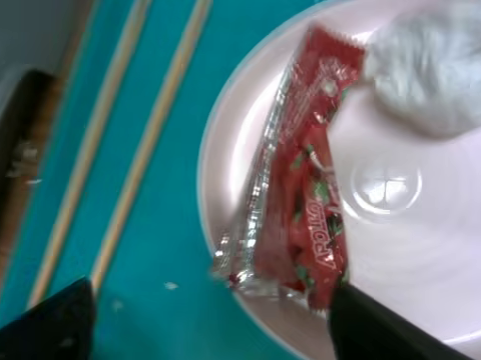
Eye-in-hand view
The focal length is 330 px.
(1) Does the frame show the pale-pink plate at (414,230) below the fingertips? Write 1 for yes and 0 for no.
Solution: 0
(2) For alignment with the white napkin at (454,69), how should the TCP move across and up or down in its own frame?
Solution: 3.6 inches right, 2.3 inches up
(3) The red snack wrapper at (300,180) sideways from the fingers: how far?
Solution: 1.7 inches right
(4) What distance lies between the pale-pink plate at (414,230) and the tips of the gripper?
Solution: About 4.6 inches
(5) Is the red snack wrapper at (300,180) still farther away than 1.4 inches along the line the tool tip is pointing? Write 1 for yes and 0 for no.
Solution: 1
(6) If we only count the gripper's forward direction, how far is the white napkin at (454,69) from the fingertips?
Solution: About 2.3 inches
